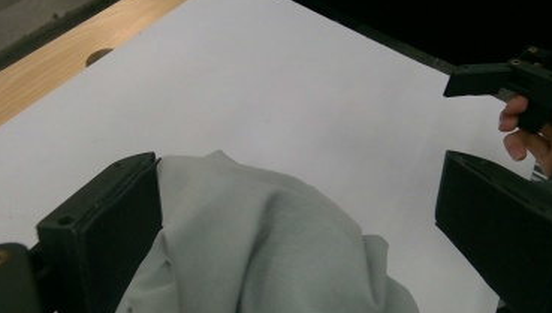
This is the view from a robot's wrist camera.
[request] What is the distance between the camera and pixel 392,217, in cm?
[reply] 32.8
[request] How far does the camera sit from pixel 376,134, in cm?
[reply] 37.9
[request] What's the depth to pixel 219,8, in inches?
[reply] 18.4
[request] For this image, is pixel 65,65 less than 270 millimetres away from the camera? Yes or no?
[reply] No.
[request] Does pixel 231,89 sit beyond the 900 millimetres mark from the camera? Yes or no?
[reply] No.
